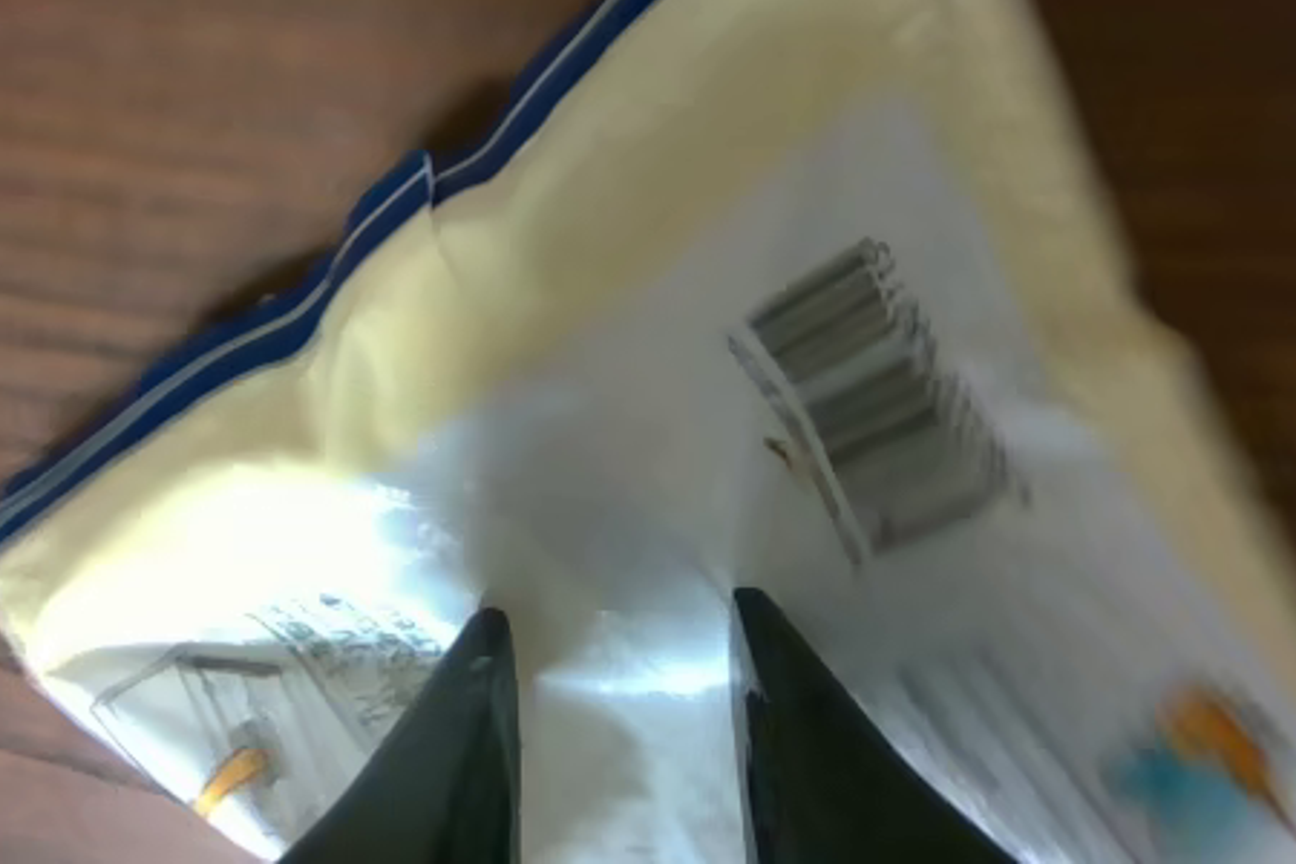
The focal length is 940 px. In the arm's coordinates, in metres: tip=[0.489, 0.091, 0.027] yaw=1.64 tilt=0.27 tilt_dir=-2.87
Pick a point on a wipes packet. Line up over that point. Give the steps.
Wipes packet: pixel (712, 344)
Spot straight below the gripper: (605, 575)
Offset right in the image ≈ 0.013 m
Offset up in the image ≈ 0.031 m
Image right, in the arm's axes = (cos(yaw), sin(yaw)) = (cos(1.64), sin(1.64)) = (-0.069, 0.998)
Image up, in the arm's axes = (-sin(yaw), cos(yaw)) = (-0.998, -0.069)
Move = offset right * image right + offset up * image up = 0.013 * (-0.069, 0.998) + 0.031 * (-0.998, -0.069) = (-0.032, 0.011) m
New position = tip + move = (0.489, 0.091) + (-0.032, 0.011) = (0.457, 0.102) m
Length of the move = sqrt((-0.032)^2 + 0.011^2) = 0.034 m
Lined up before moving (within 0.02 m)? 0.034 >= 0.02, so no
